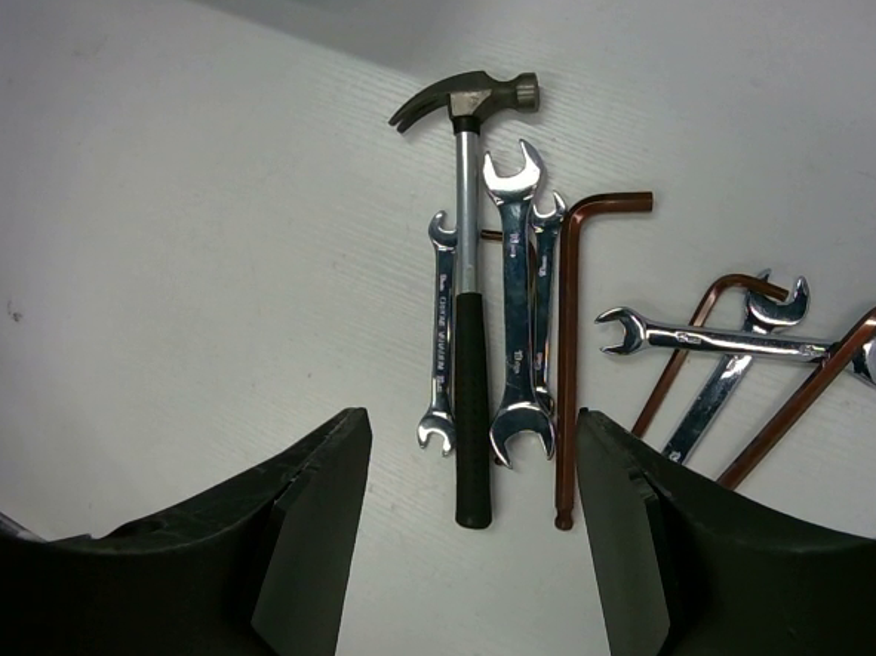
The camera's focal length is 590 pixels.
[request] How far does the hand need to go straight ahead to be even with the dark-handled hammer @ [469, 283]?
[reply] 146 mm
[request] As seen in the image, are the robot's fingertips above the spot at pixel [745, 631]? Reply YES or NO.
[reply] YES
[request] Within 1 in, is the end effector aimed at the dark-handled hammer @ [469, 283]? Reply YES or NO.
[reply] NO
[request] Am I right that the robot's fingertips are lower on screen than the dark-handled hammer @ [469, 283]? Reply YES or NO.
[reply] YES
